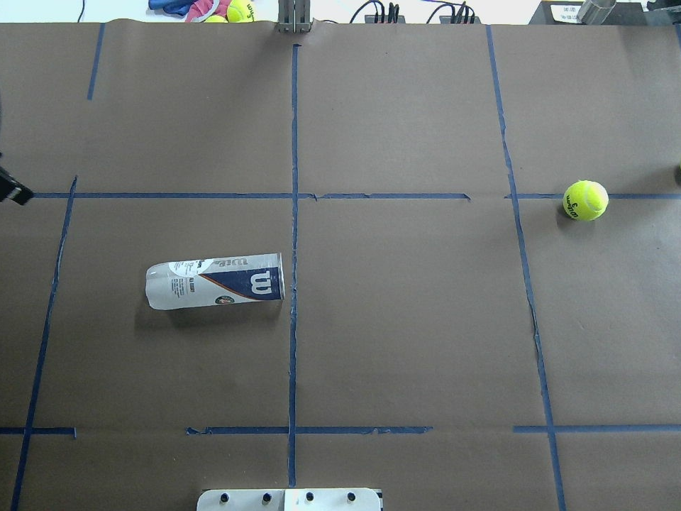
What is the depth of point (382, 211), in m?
0.89
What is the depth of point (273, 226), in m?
0.88
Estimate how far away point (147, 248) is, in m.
0.86
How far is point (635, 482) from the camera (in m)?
0.74
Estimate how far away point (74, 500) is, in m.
0.71
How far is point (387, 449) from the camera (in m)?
0.75
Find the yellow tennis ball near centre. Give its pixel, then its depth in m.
(583, 200), 0.834 m
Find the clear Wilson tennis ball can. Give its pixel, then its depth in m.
(213, 280), 0.762 m
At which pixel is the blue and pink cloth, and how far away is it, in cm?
(196, 11), 116.2 cm
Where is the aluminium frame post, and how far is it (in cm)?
(294, 15), 99.2 cm
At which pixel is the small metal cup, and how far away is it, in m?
(591, 12), 1.075 m
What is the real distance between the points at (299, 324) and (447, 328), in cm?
24.4
